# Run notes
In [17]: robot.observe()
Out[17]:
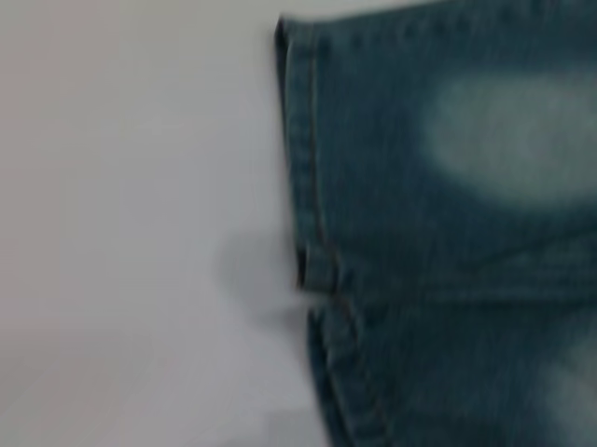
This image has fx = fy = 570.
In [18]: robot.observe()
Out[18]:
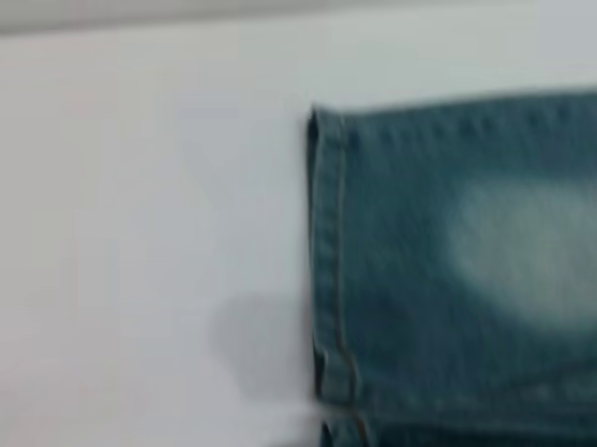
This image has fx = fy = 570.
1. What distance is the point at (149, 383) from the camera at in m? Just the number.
0.291
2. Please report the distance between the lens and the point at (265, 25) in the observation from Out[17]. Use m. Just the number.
0.376
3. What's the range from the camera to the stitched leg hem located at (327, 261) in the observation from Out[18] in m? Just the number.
0.324
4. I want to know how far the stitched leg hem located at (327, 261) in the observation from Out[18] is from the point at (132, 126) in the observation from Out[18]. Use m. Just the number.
0.172
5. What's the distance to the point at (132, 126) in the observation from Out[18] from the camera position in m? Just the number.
0.392
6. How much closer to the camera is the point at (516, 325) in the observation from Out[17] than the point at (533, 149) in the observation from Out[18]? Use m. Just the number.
0.079
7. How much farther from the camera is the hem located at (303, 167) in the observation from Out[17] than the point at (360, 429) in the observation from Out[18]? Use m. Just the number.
0.049
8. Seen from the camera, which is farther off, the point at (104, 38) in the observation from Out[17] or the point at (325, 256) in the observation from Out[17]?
point at (104, 38) in the observation from Out[17]
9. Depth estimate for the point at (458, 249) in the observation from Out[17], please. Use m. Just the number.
0.302
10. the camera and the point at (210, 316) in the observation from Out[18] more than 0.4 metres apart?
No.
